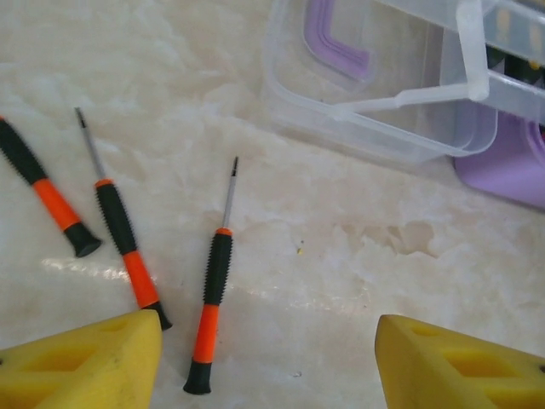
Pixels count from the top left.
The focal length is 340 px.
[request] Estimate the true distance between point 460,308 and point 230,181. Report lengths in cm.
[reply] 19.3
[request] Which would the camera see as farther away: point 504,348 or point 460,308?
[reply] point 460,308
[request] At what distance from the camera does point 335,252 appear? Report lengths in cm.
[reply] 23.2
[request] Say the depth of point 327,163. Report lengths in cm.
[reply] 24.5
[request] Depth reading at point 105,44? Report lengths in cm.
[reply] 22.3
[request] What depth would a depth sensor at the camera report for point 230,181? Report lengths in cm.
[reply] 22.5
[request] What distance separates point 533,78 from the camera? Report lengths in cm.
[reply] 18.9
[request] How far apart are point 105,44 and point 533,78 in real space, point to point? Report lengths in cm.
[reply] 26.6
